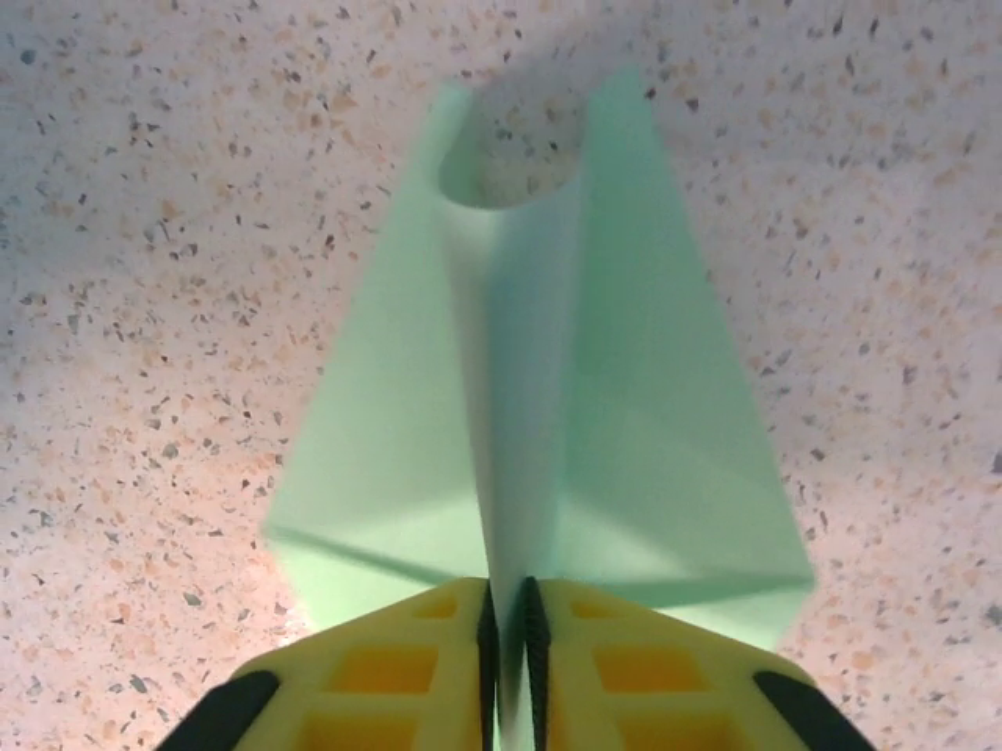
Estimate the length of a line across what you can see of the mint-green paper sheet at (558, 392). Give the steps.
Actual span: about 10.1 cm
Edge pixels: (280, 492), (726, 332)
Span in pixels = sqrt((726 - 280)^2 + (492 - 332)^2) = 474 px
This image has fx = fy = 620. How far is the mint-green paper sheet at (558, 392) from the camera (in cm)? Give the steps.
Distance from the camera = focal length * actual span / span in pixels = 620 * 10.1 / 474 = 13.2 cm
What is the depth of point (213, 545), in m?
0.139
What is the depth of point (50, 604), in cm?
14.5
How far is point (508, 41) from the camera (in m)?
0.121
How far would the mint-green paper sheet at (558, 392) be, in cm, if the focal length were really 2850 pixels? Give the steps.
Distance from the camera = focal length * actual span / span in pixels = 2850 * 10.1 / 474 = 60.7 cm
